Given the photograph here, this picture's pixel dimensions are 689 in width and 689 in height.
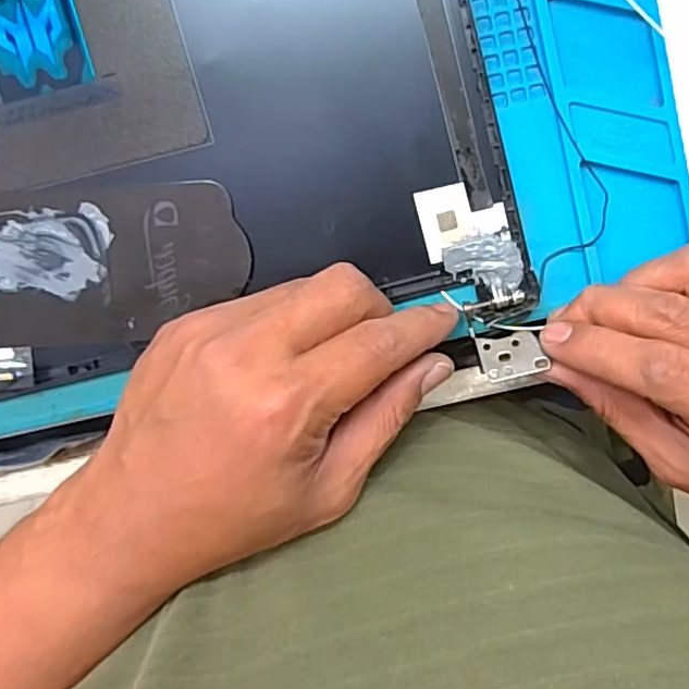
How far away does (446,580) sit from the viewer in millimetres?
233

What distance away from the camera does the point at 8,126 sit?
0.277 meters

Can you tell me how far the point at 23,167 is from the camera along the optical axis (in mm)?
280

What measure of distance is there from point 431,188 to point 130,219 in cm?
13.2

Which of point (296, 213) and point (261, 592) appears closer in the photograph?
point (261, 592)

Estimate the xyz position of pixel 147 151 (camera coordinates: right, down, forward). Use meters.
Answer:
(-0.084, -0.085, 0.274)

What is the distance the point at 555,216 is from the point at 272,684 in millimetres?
204

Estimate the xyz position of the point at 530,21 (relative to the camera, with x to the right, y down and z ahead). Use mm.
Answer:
(80, -139, 249)

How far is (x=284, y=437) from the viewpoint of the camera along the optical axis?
216 millimetres

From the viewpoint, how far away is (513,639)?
0.210m

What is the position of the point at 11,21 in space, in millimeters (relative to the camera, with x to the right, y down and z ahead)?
(-138, -136, 263)

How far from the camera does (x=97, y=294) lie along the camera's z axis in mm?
292

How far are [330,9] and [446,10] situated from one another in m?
0.049

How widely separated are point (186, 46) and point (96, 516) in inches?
7.35

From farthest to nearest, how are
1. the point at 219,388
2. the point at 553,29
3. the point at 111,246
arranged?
the point at 111,246, the point at 553,29, the point at 219,388

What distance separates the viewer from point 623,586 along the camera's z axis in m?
0.220

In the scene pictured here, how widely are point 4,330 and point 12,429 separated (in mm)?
50

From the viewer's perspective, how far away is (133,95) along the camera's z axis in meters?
0.268

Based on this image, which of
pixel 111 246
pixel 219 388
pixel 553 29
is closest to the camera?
pixel 219 388

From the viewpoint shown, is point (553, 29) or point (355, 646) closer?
point (355, 646)

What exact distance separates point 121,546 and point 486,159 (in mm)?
203

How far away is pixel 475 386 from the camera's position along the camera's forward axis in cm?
31.6

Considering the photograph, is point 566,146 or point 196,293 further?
point 196,293
